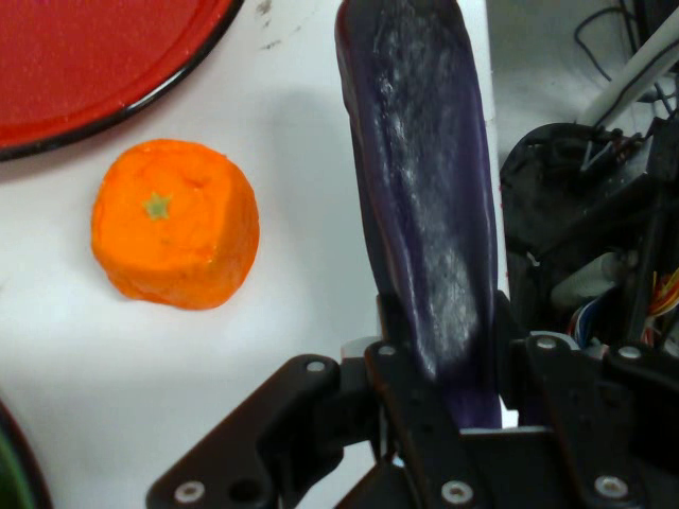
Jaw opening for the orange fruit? 6.7 cm
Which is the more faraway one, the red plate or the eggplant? the red plate
